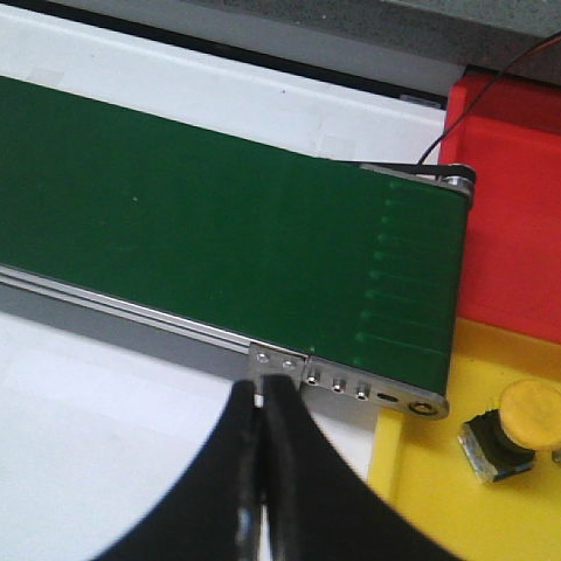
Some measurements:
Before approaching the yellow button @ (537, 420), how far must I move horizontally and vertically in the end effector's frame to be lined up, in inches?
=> The gripper should go 5.6 inches to the right and 4.3 inches down.
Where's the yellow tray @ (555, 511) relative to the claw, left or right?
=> Right, as far as I can tell.
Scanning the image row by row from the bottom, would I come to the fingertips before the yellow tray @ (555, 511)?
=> No.
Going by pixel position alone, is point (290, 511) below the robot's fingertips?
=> Yes.
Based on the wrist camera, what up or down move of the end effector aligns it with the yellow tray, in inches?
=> 7.4 inches down relative to the gripper axis.
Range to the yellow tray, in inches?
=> Approximately 13.7 inches.
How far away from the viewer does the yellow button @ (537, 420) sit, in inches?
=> About 11.9 inches.
